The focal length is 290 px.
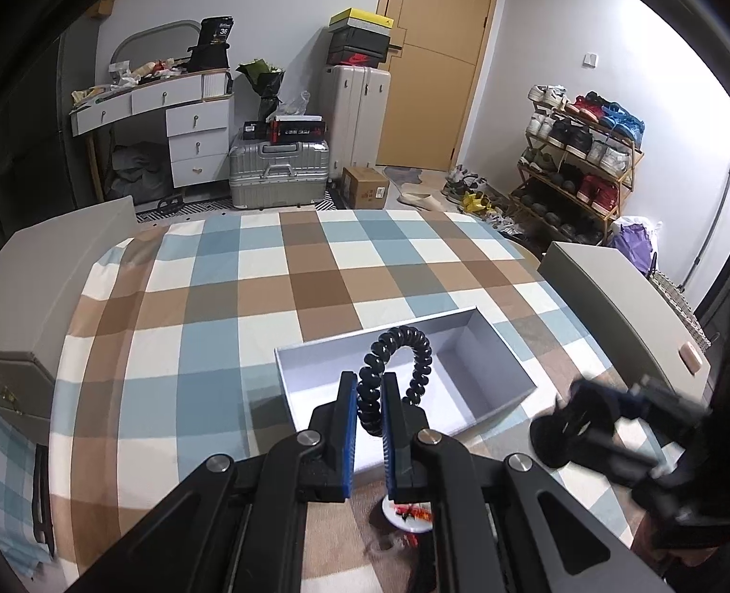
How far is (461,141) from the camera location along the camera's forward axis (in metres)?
2.106

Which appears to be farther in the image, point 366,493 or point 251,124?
point 251,124

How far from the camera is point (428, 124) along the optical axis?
196.5cm

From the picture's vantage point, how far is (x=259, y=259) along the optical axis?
0.365 meters

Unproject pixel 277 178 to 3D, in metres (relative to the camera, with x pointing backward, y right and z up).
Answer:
(-1.244, -0.404, 0.553)

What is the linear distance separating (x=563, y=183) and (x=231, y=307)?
1.570m

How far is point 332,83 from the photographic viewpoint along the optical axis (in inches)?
49.70

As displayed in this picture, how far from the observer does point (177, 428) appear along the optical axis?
0.188 meters

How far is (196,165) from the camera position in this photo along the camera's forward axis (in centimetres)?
126.8

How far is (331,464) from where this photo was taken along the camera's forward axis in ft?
0.227

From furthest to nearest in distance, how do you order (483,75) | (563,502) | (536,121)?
(483,75)
(536,121)
(563,502)

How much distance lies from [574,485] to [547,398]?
106 millimetres

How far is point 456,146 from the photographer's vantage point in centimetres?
214.3

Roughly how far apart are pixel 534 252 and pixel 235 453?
5.123 feet

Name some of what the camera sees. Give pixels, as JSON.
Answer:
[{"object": "black spiral coil band", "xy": [400, 365]}, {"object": "open grey box", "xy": [499, 405]}]

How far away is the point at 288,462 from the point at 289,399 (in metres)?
0.116

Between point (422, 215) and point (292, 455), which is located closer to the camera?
point (292, 455)

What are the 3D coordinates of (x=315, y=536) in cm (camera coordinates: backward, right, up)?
(-15.0, -3.5, -16.5)
